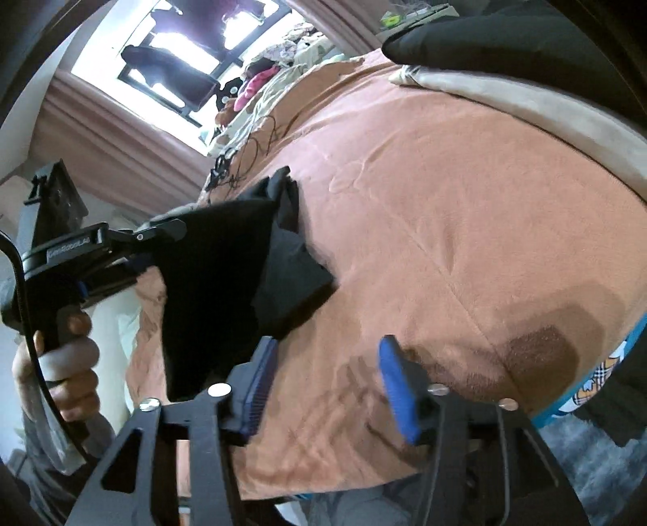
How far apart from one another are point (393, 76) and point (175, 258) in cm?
41.4

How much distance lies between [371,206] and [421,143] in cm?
8.8

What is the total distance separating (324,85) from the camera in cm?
63.4

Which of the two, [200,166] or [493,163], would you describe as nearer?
[493,163]

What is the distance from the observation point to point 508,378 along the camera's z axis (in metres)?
0.09

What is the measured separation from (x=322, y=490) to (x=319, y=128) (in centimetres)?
61.4

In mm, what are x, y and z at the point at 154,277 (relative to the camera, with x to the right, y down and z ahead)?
(-815, -11, 985)

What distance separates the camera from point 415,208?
0.19 metres

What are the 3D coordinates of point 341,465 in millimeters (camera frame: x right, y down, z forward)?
(10, 120, 128)

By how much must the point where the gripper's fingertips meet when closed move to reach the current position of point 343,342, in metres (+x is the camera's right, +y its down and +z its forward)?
(0.011, 0.009, 0.046)

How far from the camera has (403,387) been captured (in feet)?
0.26

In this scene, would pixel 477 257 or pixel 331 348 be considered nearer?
pixel 477 257

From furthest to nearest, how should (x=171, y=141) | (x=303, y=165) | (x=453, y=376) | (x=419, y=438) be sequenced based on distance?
(x=171, y=141), (x=303, y=165), (x=453, y=376), (x=419, y=438)

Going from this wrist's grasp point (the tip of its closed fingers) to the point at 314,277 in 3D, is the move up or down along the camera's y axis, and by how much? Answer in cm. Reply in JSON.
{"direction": "up", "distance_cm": 3.8}

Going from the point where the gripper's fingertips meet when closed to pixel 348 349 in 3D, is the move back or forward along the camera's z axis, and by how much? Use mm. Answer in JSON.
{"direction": "forward", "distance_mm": 40}

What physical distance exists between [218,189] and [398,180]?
828mm

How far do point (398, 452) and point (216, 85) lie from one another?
7.747ft

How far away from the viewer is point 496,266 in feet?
0.40

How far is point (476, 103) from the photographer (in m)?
0.18

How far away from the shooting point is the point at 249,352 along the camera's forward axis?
222 millimetres

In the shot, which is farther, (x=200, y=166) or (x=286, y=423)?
(x=200, y=166)

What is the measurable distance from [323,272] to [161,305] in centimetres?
111.7

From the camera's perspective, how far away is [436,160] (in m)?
0.19

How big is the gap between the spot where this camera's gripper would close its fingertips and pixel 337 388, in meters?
0.05

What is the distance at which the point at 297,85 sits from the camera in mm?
659

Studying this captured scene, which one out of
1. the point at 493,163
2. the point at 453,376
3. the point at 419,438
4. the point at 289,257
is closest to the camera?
the point at 419,438

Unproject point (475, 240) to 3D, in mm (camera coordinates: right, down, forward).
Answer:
(96, -25, 139)
